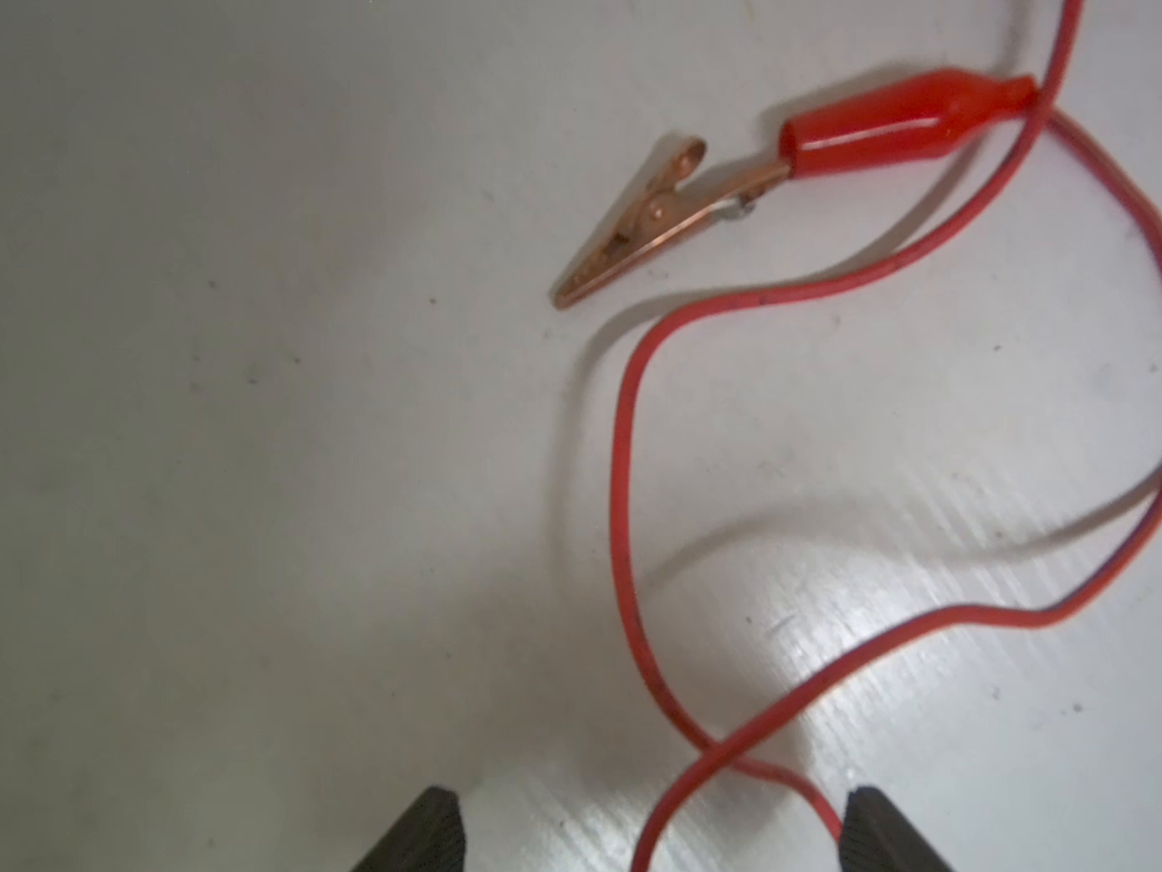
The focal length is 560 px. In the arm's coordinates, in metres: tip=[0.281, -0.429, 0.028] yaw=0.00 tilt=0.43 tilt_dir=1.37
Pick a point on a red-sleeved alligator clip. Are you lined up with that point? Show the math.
Red-sleeved alligator clip: at (909, 120)
Spot straight below the gripper: (643, 779)
Error right in the image: about 0.042 m
Error up in the image: about 0.109 m
Image right, in the arm's axes = (cos(yaw), sin(yaw)) = (cos(0.00), sin(0.00)) = (1.000, 0.000)
Image up, in the arm's axes = (-sin(yaw), cos(yaw)) = (0.000, 1.000)
Move = error right * image right + error up * image up = 0.042 * (1.000, 0.000) + 0.109 * (0.000, 1.000) = (0.042, 0.109) m
Target = tip + move = (0.281, -0.429) + (0.042, 0.109) = (0.323, -0.320) m
Length of the move = sqrt(0.042^2 + 0.109^2) = 0.117 m
Lined up (within 0.02 m)? 0.117 >= 0.02, so no
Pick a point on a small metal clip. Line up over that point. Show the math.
Small metal clip: at (669, 214)
Spot straight below the gripper: (643, 779)
Error right in the image: about 0.004 m
Error up in the image: about 0.097 m
Image right, in the arm's axes = (cos(yaw), sin(yaw)) = (cos(0.00), sin(0.00)) = (1.000, 0.000)
Image up, in the arm's axes = (-sin(yaw), cos(yaw)) = (0.000, 1.000)
Move = error right * image right + error up * image up = 0.004 * (1.000, 0.000) + 0.097 * (0.000, 1.000) = (0.004, 0.097) m
Target = tip + move = (0.281, -0.429) + (0.004, 0.097) = (0.285, -0.332) m
Length of the move = sqrt(0.004^2 + 0.097^2) = 0.097 m
Lined up before the move (within 0.02 m)? 0.097 >= 0.02, so no
